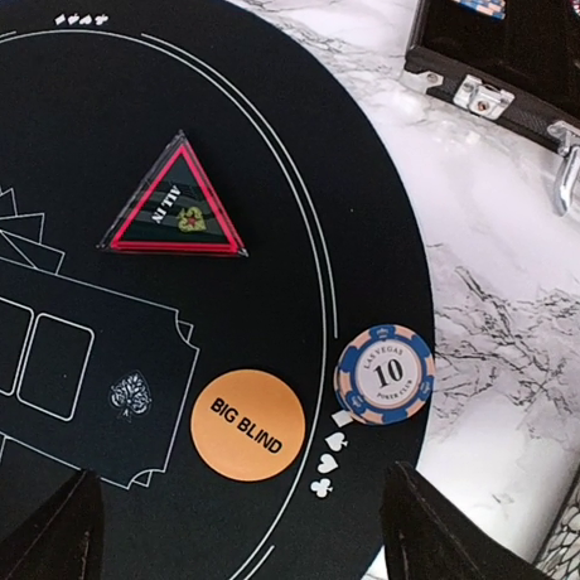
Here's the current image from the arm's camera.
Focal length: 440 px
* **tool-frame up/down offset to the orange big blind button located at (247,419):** Down by 0.05m.
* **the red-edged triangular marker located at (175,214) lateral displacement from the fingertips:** Left by 0.03m.
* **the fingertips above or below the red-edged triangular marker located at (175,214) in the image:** Below.
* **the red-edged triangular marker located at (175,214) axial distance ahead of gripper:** 0.13m.
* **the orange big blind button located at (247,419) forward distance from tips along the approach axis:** 0.07m.
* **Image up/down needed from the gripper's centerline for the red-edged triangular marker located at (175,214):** Up.
